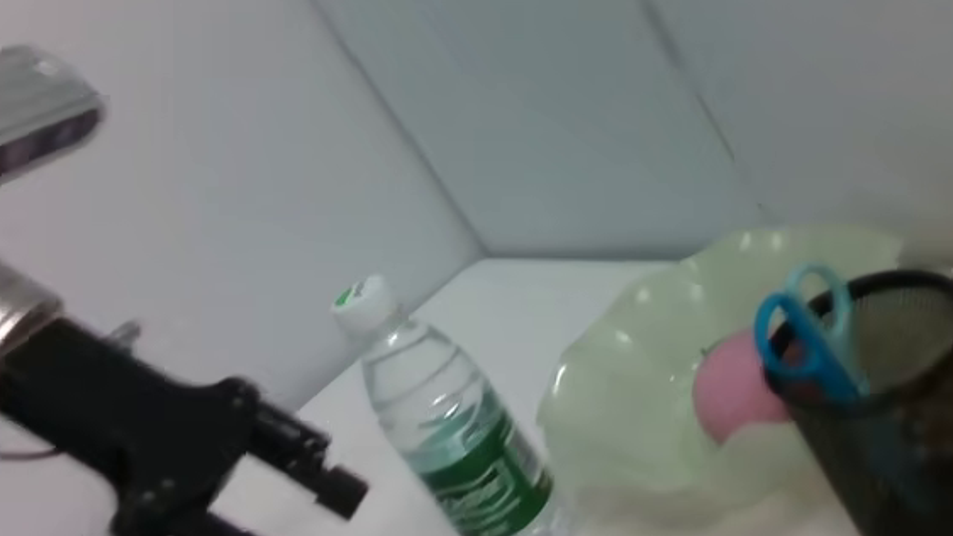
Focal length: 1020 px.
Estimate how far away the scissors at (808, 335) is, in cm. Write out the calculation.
True span ≈ 3.9 cm
Edges: (757, 345), (852, 327)
Span in the image = √((852 − 757)² + (345 − 327)²) = 97 px
Depth = focal length × true span / span in the image = 1020 × 3.9 / 97 = 41.0 cm
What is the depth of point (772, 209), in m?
0.688
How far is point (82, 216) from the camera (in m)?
0.882
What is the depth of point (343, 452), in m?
0.811
